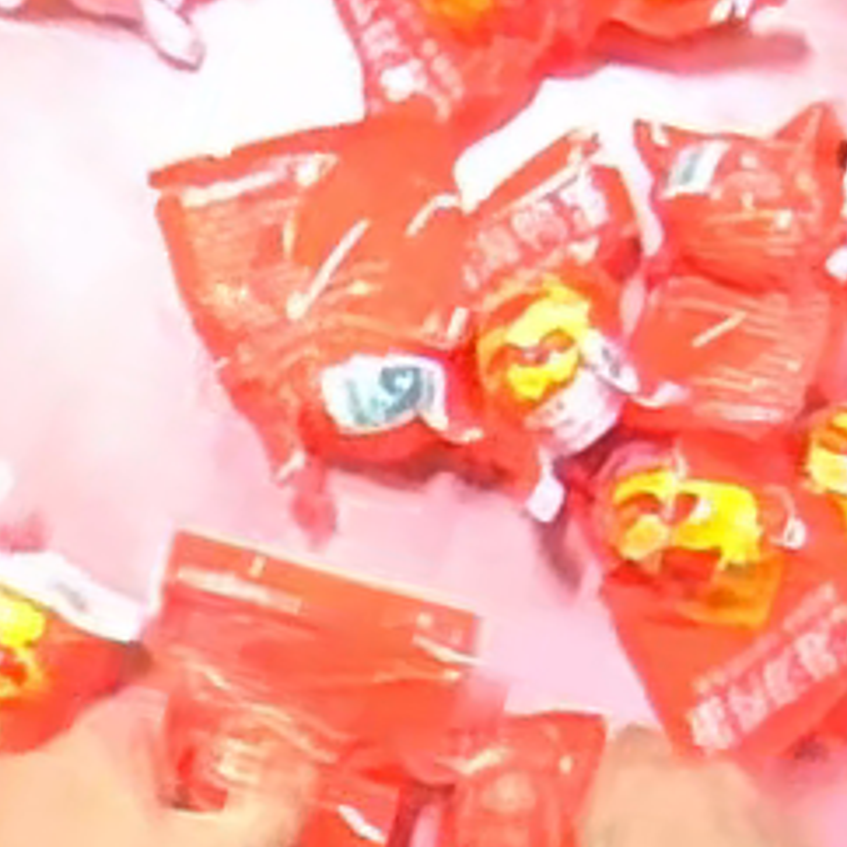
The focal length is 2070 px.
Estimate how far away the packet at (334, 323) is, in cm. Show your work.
Endpoints: (236, 146), (329, 534)
Physical size: about 12.7 cm
Size in pixels = sqrt((329 - 236)^2 + (534 - 146)^2) = 399 px
Distance from the camera = focal length * physical size / size in pixels = 2070 * 12.7 / 399 = 65.9 cm
